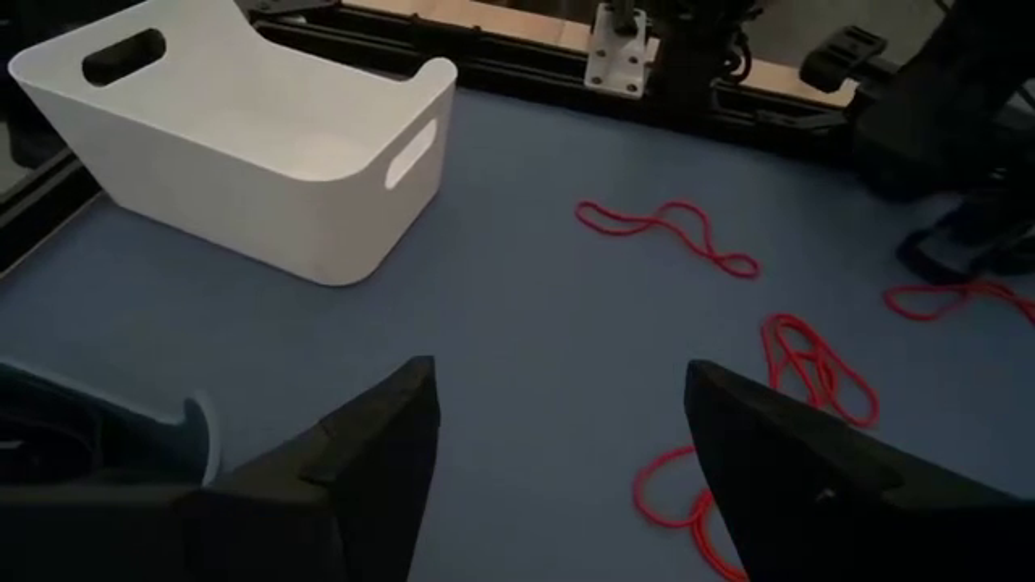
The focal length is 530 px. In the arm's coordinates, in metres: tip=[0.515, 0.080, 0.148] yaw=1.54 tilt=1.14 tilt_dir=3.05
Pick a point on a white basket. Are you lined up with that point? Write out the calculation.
White basket: at (243, 138)
Going straight down, the gripper lands: below the picture
Gap right in the picture ≈ -0.191 m
Gap up in the picture ≈ 0.266 m
Picture right, in the arm's axes = (cos(yaw), sin(yaw)) = (cos(1.54), sin(1.54)) = (0.031, 1.000)
Picture up, in the arm's axes = (-sin(yaw), cos(yaw)) = (-1.000, 0.031)
Move = gap right × picture right + gap up × picture up = -0.191 × (0.031, 1.000) + 0.266 × (-1.000, 0.031) = (-0.272, -0.183) m
Target = tip + move = (0.515, 0.080) + (-0.272, -0.183) = (0.243, -0.103) m
Length of the move = √((-0.272)² + (-0.183)²) = 0.328 m
Lined up (within 0.02 m)? 0.328 ≥ 0.02, so no
